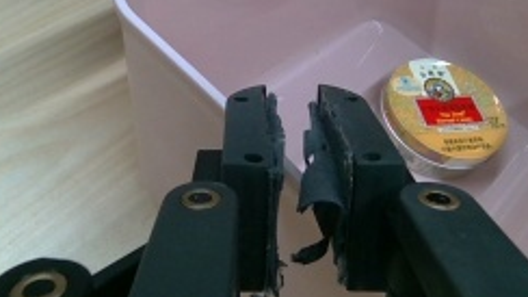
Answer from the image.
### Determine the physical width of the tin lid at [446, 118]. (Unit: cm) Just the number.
6.8

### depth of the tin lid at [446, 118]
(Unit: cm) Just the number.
25.6

